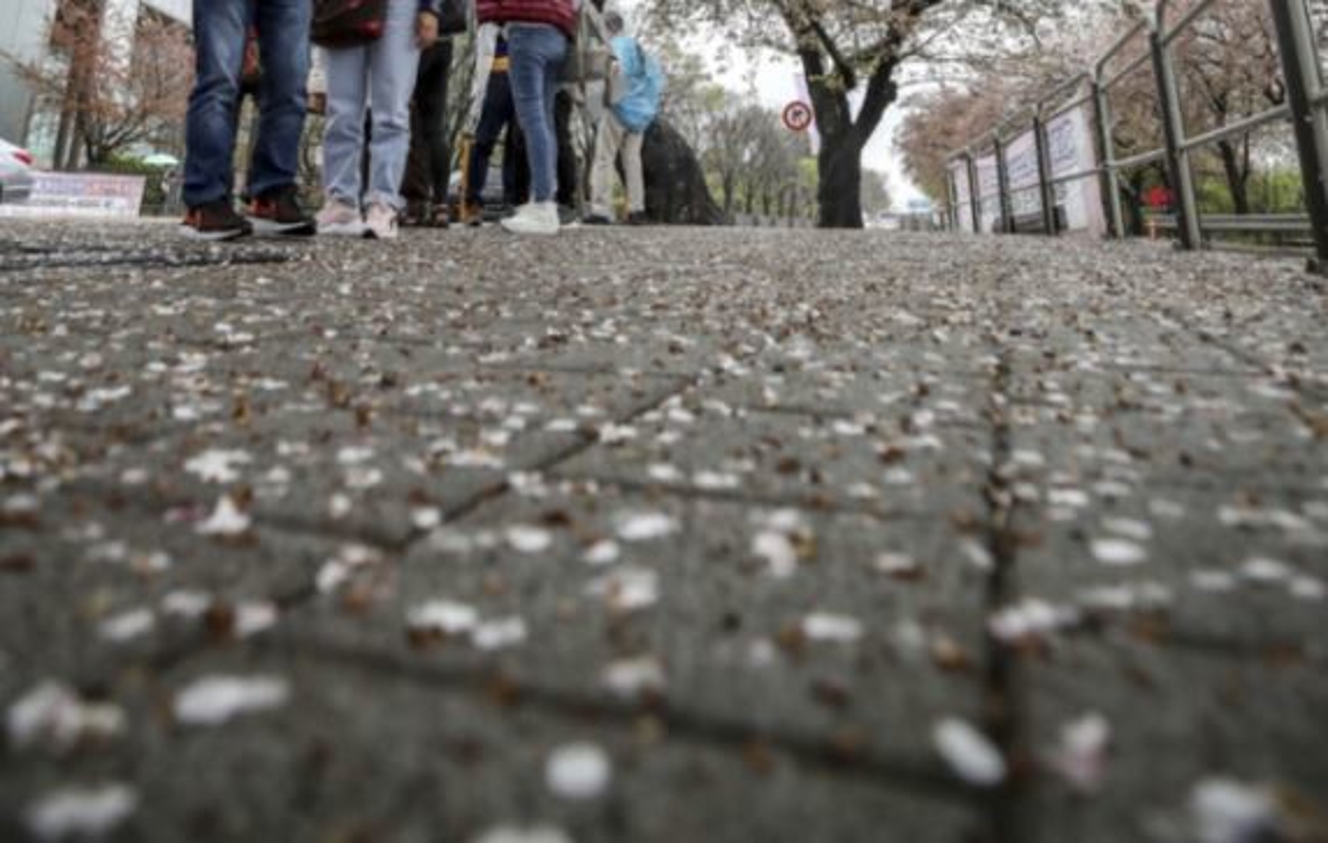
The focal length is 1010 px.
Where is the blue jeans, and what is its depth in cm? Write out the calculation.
Pixel: (537, 98)
Edges: (532, 24), (542, 200)
Size in pixels = sqrt((542 - 532)^2 + (200 - 24)^2) = 176 px
Real size: about 78.1 cm
Depth = focal length * real size / size in pixels = 1010 * 78.1 / 176 = 448.2 cm
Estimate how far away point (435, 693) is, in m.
1.380
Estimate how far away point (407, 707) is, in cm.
136.6
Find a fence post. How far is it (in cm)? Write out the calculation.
Pixel: (1175, 142)
Edges: (1155, 22), (1192, 247)
Size in pixels = sqrt((1192 - 1155)^2 + (247 - 22)^2) = 228 px
Real size: about 99.6 cm
Depth = focal length * real size / size in pixels = 1010 * 99.6 / 228 = 441.2 cm
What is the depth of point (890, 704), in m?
1.368
